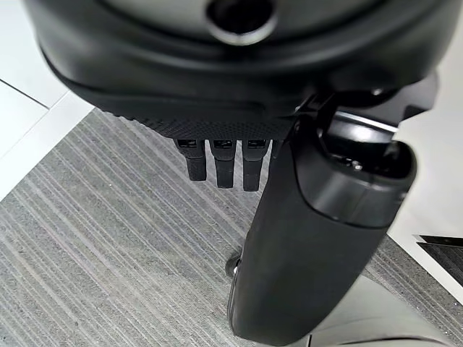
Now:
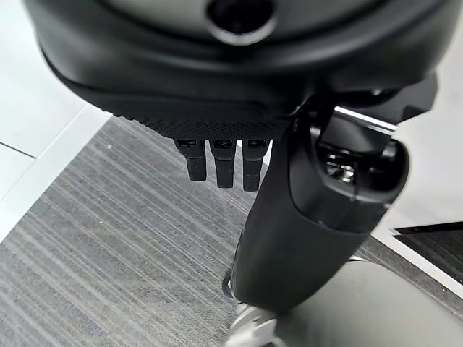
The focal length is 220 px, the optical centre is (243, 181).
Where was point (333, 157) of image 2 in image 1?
moved
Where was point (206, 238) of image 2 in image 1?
[215, 216]
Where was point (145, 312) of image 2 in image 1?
[146, 281]
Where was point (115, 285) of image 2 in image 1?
[119, 250]
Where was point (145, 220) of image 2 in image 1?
[154, 189]
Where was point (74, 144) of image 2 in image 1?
hidden
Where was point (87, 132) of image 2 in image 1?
hidden
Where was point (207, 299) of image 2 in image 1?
[209, 277]
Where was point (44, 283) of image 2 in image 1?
[49, 238]
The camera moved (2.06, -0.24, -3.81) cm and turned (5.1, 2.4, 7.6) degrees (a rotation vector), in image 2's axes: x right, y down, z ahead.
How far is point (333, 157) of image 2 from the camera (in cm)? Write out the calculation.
Same point in image 1: it moved, so can't triangulate
Estimated depth ≈ 6.2 cm
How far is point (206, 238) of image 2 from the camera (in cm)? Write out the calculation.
Same point in image 1: (215, 216)
Lens distortion: small
Without the rotation = (215, 216) rotated by (-5.1, -2.4, -7.6) degrees = (211, 241)
Disparity in x = 211 - 206 = 5 px, too small to triangulate
Estimated depth ≈ 61.0 cm
